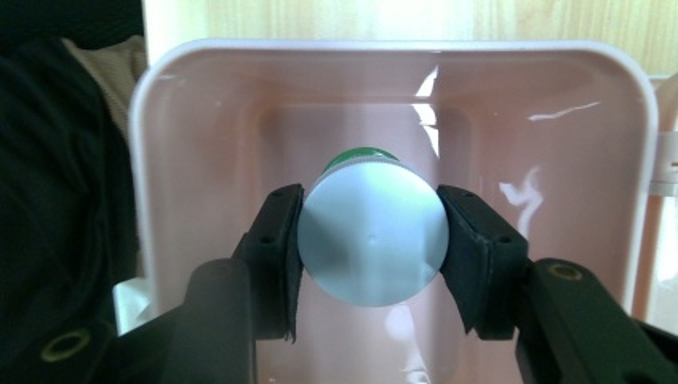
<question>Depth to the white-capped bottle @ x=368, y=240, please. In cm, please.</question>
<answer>8.7</answer>
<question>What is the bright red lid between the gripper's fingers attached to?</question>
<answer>The round lid between the fingers is white or pale, not red, and it tops a container with a bit of green showing.</answer>
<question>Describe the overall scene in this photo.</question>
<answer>A black two-fingered gripper holds a container with a round pale top above a pinkish plastic bin. Light-coloured wood grain shows along the top edge, and dark fabric lies at the left. Shiny reflections appear on the bin's inner surfaces.</answer>
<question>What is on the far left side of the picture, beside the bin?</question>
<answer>It is a dark piece of fabric.</answer>
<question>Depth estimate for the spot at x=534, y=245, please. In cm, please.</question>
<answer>16.5</answer>
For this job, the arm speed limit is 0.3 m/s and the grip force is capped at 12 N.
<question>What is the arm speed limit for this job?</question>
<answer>0.3 m/s</answer>
